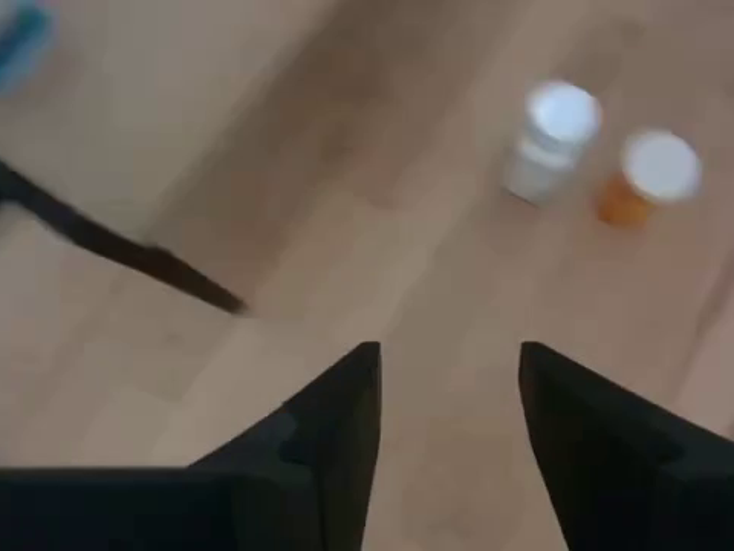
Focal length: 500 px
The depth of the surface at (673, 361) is 33.2 centimeters.
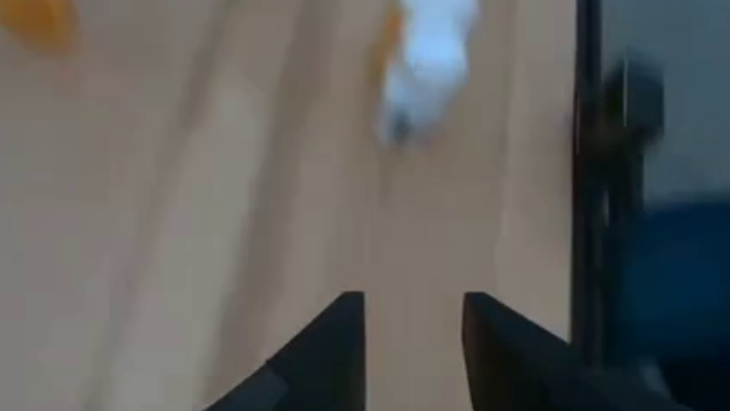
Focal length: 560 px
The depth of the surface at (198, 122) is 30.2 centimeters.
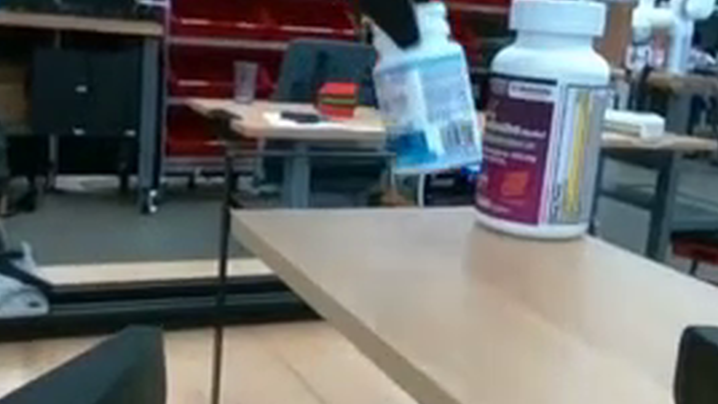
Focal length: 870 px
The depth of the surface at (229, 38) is 394.8 centimeters.
